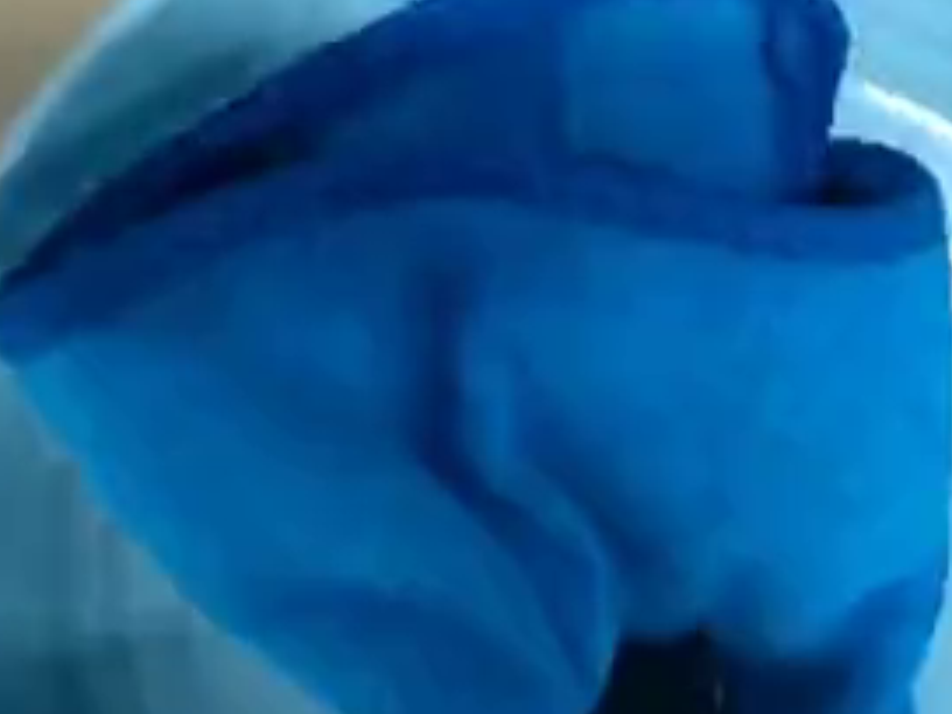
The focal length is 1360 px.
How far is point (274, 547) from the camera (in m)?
0.14
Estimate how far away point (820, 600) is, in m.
0.15
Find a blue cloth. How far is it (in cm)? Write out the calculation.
Pixel: (512, 344)
Opposite edges: (285, 669), (947, 248)
Size in the image = sqrt((947 - 285)^2 + (669 - 248)^2) = 785 px
Actual size ≈ 8.2 cm
Depth = focal length * actual size / size in the image = 1360 * 8.2 / 785 = 14.2 cm
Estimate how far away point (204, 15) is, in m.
0.15
